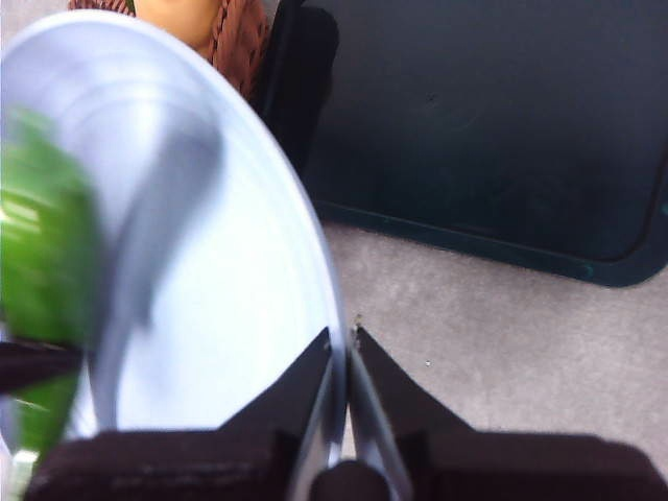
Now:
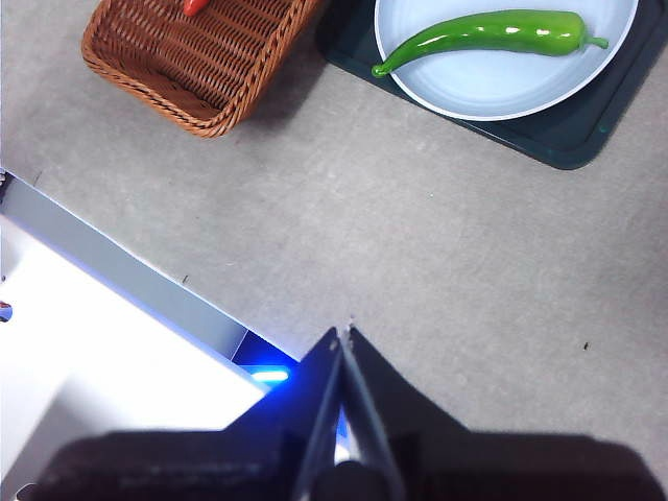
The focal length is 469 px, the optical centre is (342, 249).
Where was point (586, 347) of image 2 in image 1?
out of view
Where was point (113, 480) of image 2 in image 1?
on the gripper
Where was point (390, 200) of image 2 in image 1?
hidden
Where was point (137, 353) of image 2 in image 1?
out of view
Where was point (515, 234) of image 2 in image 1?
[575, 408]
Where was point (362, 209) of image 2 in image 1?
hidden
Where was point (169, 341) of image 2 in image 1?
out of view
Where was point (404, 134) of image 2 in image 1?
[373, 275]
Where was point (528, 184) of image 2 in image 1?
[572, 320]
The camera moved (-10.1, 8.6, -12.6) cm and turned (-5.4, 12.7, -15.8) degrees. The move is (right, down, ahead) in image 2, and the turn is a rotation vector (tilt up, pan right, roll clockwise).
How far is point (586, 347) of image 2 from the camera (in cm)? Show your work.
Match in image 1: out of view, so can't triangulate
Depth ≈ 35.2 cm
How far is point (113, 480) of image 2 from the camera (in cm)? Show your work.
Match in image 1: it moves with the camera, so can't triangulate
Depth ≈ 5.3 cm
